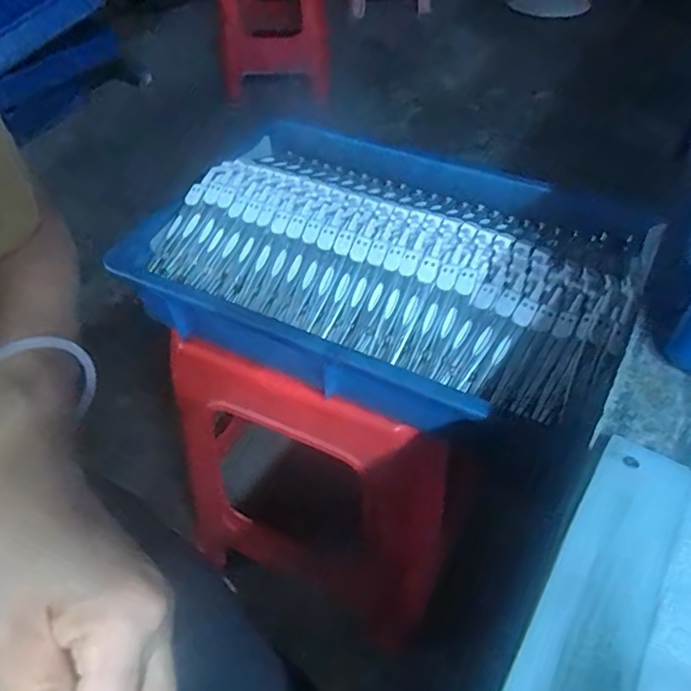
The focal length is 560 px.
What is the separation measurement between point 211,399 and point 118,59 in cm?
158.6

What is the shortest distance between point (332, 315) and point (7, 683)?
326 millimetres

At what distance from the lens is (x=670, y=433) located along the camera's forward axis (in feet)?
0.826

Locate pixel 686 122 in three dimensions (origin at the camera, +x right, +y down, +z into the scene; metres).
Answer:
(0.421, -0.275, 0.691)

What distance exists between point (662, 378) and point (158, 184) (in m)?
1.398

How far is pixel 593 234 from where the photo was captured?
0.523 meters

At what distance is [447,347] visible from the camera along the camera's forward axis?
436 mm

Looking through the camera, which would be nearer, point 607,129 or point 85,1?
point 607,129

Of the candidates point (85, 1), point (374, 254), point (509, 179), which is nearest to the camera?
point (374, 254)

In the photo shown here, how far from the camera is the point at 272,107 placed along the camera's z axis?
5.431ft

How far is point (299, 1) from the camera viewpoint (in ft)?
5.178

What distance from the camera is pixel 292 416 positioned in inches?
19.88

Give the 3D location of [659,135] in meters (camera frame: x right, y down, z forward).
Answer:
(0.416, -0.279, 0.742)

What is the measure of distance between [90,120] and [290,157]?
49.38 inches

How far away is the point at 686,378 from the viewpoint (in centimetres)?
27.3

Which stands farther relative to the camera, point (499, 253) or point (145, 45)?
point (145, 45)

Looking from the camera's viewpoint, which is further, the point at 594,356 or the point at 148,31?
the point at 148,31

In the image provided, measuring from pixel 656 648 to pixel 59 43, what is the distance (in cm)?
175.6

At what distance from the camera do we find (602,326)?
1.353ft

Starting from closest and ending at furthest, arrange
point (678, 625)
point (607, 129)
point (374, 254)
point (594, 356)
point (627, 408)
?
1. point (678, 625)
2. point (627, 408)
3. point (594, 356)
4. point (374, 254)
5. point (607, 129)

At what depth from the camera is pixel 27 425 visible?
22.3 cm

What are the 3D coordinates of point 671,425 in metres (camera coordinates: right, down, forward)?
(0.149, 0.037, 0.255)

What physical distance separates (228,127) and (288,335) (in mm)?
1387
